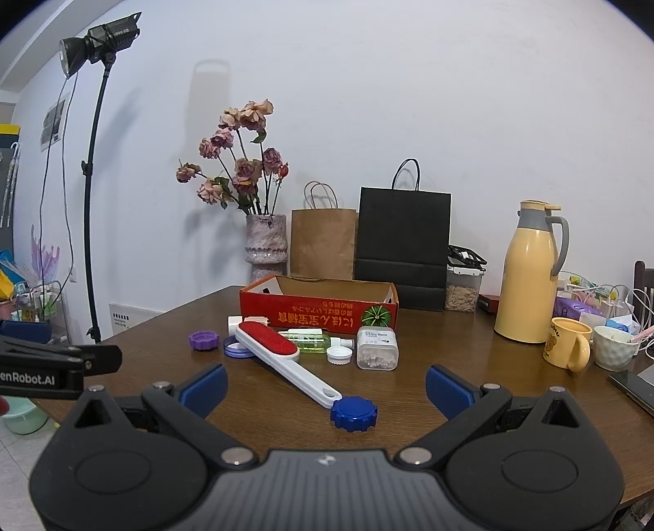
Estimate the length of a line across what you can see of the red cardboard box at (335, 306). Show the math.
Actual size ≈ 32.8 cm
Edges: (240, 300), (397, 310)
Apparent size = √((397 - 240)² + (310 - 300)²) = 157 px
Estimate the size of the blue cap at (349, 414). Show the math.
Actual size ≈ 5.3 cm
Edges: (330, 414), (377, 414)
Apparent size = 377 - 330 = 47 px
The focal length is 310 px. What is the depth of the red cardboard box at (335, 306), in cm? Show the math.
Depth = focal length · actual size / apparent size = 310 · 32.8 / 157 = 64.8 cm
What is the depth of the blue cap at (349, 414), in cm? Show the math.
Depth = focal length · actual size / apparent size = 310 · 5.3 / 47 = 35.0 cm
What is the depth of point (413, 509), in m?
0.041
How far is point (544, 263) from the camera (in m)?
0.528
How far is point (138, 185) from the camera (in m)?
1.073
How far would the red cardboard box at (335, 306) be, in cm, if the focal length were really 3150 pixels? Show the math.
Depth = focal length · actual size / apparent size = 3150 · 32.8 / 157 = 658.1 cm
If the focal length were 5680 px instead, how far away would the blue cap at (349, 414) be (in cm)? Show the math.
Depth = focal length · actual size / apparent size = 5680 · 5.3 / 47 = 640.5 cm
